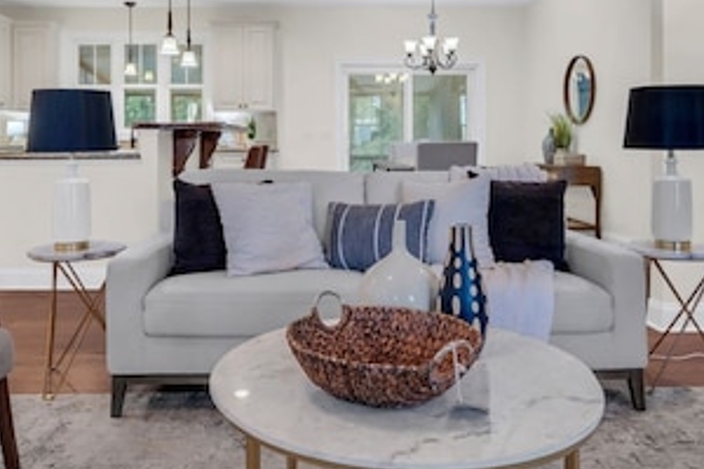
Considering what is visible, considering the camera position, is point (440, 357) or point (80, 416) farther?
point (80, 416)

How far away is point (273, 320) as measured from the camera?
2412 mm

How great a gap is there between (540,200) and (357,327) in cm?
163

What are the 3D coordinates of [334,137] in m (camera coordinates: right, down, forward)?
(-0.23, -1.13, 7.74)

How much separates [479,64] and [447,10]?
0.72 m

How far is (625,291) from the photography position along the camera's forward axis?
2.57 metres

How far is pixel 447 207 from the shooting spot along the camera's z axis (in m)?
2.77

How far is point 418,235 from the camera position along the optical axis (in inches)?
106

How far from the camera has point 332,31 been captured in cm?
762

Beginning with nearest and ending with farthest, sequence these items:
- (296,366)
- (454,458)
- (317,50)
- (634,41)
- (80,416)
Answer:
(454,458), (296,366), (80,416), (634,41), (317,50)

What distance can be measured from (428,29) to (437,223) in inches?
218

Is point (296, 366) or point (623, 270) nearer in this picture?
point (296, 366)

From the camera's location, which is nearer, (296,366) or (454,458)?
(454,458)

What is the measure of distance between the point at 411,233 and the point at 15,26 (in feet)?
20.8

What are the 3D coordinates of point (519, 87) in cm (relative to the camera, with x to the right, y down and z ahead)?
(188, -171, 800)

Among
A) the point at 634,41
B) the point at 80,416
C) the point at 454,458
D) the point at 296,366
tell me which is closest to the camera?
the point at 454,458

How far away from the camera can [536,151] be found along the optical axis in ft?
25.9

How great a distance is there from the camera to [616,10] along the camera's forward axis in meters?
5.85

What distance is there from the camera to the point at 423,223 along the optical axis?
2709 millimetres

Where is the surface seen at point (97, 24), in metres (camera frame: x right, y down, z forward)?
(-2.93, -2.42, 7.32)

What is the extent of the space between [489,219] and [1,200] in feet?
10.6

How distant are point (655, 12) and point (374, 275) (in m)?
2.85

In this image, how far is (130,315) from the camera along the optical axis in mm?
2359
